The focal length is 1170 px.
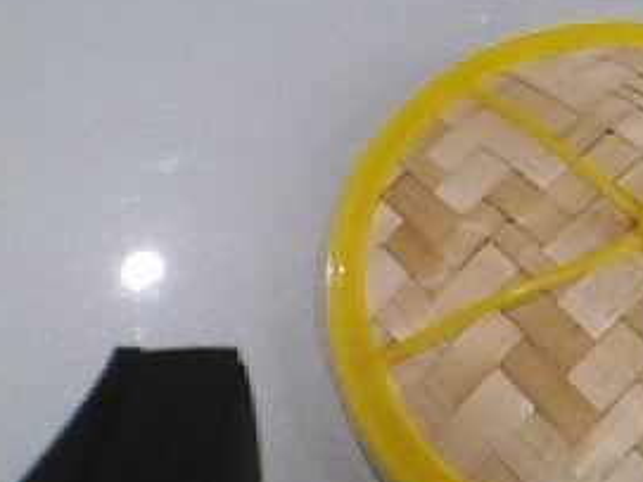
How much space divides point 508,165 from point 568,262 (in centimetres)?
4.5

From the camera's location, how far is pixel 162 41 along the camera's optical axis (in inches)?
19.02

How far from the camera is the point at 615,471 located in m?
0.347

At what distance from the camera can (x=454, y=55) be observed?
18.38 inches

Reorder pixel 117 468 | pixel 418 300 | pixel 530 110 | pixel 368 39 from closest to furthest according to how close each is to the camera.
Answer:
pixel 117 468, pixel 418 300, pixel 530 110, pixel 368 39

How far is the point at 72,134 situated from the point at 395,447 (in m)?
0.186

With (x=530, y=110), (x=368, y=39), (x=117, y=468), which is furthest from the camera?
(x=368, y=39)

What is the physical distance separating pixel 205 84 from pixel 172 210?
5.9 centimetres

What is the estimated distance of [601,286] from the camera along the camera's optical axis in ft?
1.201

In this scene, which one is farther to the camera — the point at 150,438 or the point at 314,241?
the point at 314,241

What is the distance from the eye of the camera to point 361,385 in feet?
1.235

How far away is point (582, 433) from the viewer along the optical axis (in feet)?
1.152

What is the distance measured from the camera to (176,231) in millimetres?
435

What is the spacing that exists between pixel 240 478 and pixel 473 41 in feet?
1.261

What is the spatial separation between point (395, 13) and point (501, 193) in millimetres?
122

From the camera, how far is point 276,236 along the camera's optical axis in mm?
430

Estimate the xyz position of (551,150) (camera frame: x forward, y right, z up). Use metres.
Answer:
(0.398, 0.079, 0.031)

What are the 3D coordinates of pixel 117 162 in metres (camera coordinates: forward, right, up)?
(0.453, -0.077, 0.030)

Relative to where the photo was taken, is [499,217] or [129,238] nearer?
[499,217]

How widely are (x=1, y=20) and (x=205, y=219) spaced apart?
0.137 m

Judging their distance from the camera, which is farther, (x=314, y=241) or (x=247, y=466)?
(x=314, y=241)

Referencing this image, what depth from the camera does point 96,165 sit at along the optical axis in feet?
1.489

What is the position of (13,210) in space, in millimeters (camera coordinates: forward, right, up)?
(446, -113, 12)
